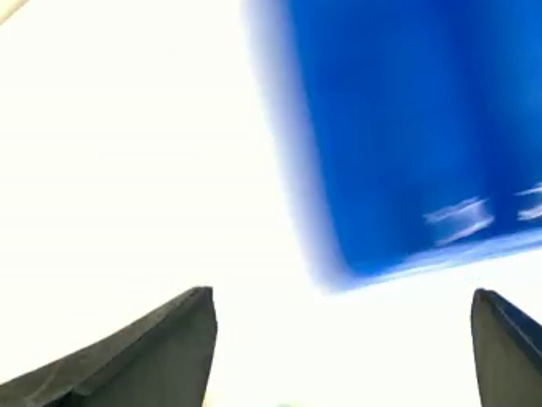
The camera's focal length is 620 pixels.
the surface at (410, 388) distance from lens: 424 mm
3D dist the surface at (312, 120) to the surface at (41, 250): 451 mm
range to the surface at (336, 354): 467 mm
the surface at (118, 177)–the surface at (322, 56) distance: 278 mm
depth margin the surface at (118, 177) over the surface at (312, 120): 223 mm
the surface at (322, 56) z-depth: 433 mm
